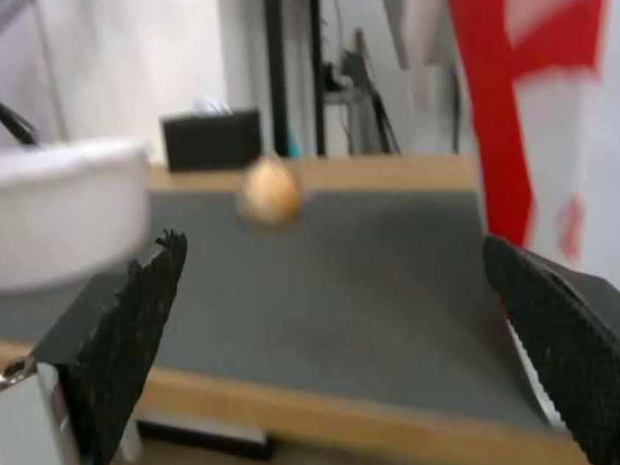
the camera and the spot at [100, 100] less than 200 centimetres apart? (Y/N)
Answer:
Y.
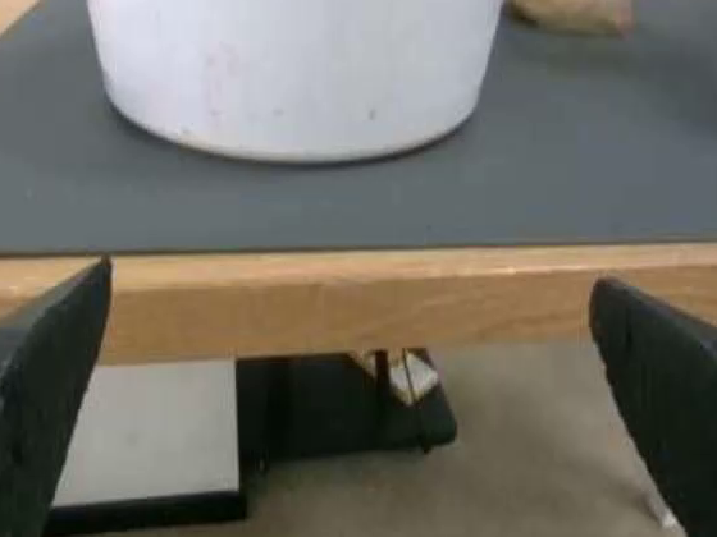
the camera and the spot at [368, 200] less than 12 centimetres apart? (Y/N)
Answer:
N.
